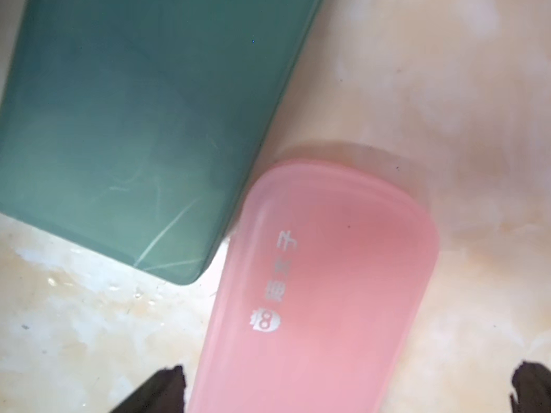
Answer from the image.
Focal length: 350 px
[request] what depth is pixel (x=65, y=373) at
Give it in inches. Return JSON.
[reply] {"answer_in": 6.9}
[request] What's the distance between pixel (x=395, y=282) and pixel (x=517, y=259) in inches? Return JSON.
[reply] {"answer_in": 2.3}
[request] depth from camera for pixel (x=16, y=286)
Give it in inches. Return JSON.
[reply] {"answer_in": 6.5}
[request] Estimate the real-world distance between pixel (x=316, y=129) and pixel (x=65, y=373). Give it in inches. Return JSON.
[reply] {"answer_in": 5.7}
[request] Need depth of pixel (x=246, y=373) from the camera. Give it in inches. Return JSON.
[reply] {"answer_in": 6.2}
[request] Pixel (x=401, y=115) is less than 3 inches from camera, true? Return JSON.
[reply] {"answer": false}
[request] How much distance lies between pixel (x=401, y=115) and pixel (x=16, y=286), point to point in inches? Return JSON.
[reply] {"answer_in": 6.5}
